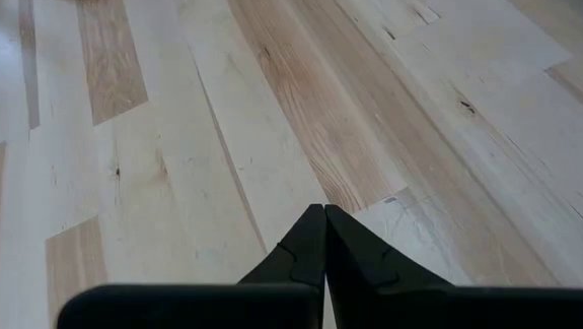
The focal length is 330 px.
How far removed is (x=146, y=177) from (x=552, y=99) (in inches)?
10.12

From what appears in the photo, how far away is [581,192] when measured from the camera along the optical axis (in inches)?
6.60

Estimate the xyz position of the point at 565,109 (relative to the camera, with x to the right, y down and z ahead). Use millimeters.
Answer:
(158, -32, 187)

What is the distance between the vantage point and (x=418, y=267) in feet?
0.209

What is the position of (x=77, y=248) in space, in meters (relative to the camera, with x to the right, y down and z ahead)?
(-0.136, 0.053, 0.209)

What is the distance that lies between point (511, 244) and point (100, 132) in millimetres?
273

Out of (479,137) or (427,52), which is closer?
(479,137)

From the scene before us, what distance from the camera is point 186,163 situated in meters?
0.220

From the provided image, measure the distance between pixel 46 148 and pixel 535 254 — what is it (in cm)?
32.4

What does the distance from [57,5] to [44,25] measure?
1.08 inches

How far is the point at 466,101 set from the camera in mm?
201

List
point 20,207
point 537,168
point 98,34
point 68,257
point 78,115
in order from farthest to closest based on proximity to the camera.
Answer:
point 98,34 → point 78,115 → point 20,207 → point 68,257 → point 537,168

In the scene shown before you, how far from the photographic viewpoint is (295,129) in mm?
215

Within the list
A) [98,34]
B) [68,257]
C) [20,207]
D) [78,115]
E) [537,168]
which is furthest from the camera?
[98,34]

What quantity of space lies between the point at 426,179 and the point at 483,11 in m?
0.135

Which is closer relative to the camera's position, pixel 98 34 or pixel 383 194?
pixel 383 194

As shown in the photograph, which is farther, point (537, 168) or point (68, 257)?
point (68, 257)

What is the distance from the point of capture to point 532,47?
20.8 centimetres

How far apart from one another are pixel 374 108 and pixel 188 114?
131 millimetres

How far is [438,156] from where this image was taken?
190mm

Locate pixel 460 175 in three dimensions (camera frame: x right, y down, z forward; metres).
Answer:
(0.095, 0.006, 0.183)

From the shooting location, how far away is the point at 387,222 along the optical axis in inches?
7.07

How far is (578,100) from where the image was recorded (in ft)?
0.617
